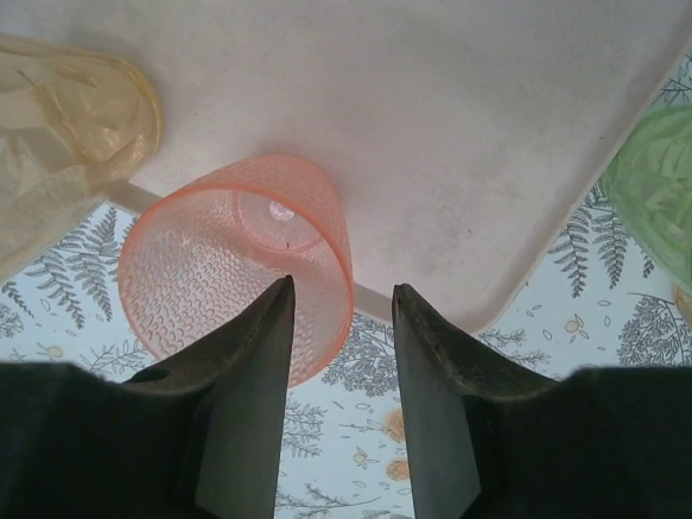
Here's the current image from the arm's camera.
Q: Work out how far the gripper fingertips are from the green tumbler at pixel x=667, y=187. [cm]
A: 12.6
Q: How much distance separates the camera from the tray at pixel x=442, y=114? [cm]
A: 22.1
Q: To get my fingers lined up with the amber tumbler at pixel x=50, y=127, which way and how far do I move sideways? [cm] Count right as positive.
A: -8.6
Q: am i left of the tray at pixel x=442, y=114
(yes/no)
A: yes
